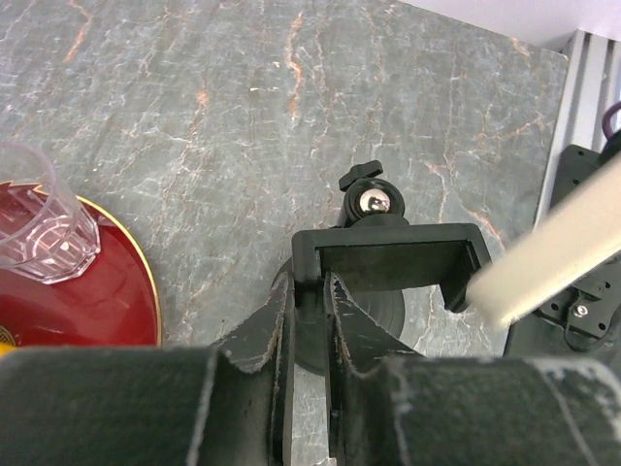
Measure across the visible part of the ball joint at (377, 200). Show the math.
Physical size ~ 1.3 cm
Edges: (359, 200), (389, 200)
Size in pixels = 389 - 359 = 30 px
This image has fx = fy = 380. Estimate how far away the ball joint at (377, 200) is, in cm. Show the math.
Depth = focal length * physical size / size in pixels = 380 * 1.3 / 30 = 16.5 cm
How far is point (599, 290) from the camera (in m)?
0.325
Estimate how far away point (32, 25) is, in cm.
45.3
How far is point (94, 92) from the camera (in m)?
0.412
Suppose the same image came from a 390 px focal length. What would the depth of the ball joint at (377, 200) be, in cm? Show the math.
Depth = focal length * physical size / size in pixels = 390 * 1.3 / 30 = 16.9 cm
